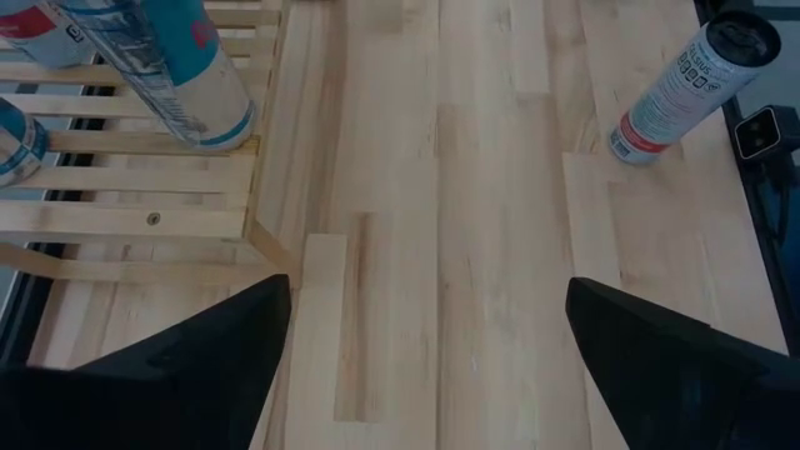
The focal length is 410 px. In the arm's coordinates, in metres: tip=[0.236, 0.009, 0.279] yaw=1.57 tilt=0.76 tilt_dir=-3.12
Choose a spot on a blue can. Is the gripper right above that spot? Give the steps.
Blue can: at (154, 36)
Where the gripper would land: (421, 373)
Offset right in the picture ≈ -0.119 m
Offset up in the picture ≈ 0.121 m
Picture right, in the arm's axes = (cos(yaw), sin(yaw)) = (cos(1.57), sin(1.57)) = (0.001, 1.000)
Picture up, in the arm's axes = (-sin(yaw), cos(yaw)) = (-1.000, 0.001)
Move = offset right * picture right + offset up * picture up = -0.119 * (0.001, 1.000) + 0.121 * (-1.000, 0.001) = (-0.121, -0.119) m
Goal = tip + move = (0.236, 0.009) + (-0.121, -0.119) = (0.115, -0.110) m
Distance to move = sqrt((-0.121)^2 + (-0.119)^2) = 0.170 m
Lined up (within 0.02 m)? 0.170 >= 0.02, so no
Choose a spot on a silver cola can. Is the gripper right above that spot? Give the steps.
Silver cola can: at (734, 48)
Where the gripper would land: (421, 373)
Offset right in the picture ≈ 0.243 m
Offset up in the picture ≈ 0.224 m
Picture right, in the arm's axes = (cos(yaw), sin(yaw)) = (cos(1.57), sin(1.57)) = (0.001, 1.000)
Picture up, in the arm's axes = (-sin(yaw), cos(yaw)) = (-1.000, 0.001)
Move = offset right * picture right + offset up * picture up = 0.243 * (0.001, 1.000) + 0.224 * (-1.000, 0.001) = (-0.224, 0.243) m
Goal = tip + move = (0.236, 0.009) + (-0.224, 0.243) = (0.012, 0.252) m
Distance to move = sqrt((-0.224)^2 + 0.243^2) = 0.330 m
Lined up (within 0.02 m)? 0.330 >= 0.02, so no
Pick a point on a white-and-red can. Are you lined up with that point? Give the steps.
White-and-red can: at (38, 29)
Where the gripper would land: (421, 373)
Offset right in the picture ≈ -0.236 m
Offset up in the picture ≈ 0.186 m
Picture right, in the arm's axes = (cos(yaw), sin(yaw)) = (cos(1.57), sin(1.57)) = (0.001, 1.000)
Picture up, in the arm's axes = (-sin(yaw), cos(yaw)) = (-1.000, 0.001)
Move = offset right * picture right + offset up * picture up = -0.236 * (0.001, 1.000) + 0.186 * (-1.000, 0.001) = (-0.186, -0.236) m
Goal = tip + move = (0.236, 0.009) + (-0.186, -0.236) = (0.050, -0.227) m
Distance to move = sqrt((-0.186)^2 + (-0.236)^2) = 0.300 m
Lined up (within 0.02 m)? 0.300 >= 0.02, so no
